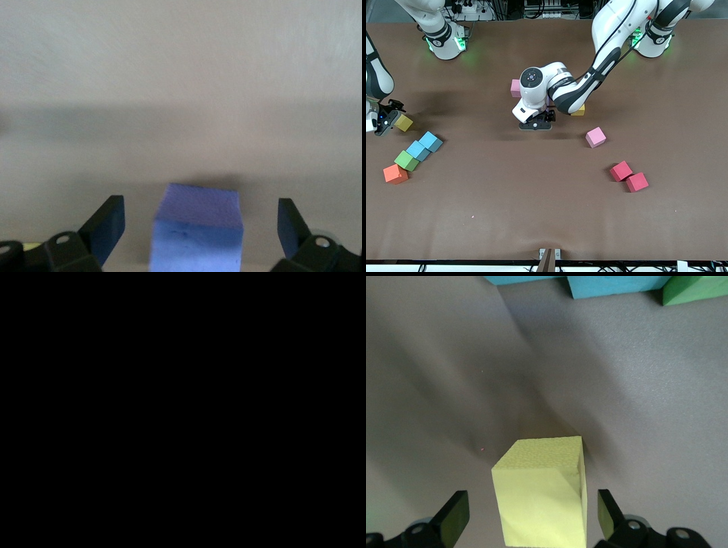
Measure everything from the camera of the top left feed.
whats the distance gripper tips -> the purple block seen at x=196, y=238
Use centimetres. 1.6
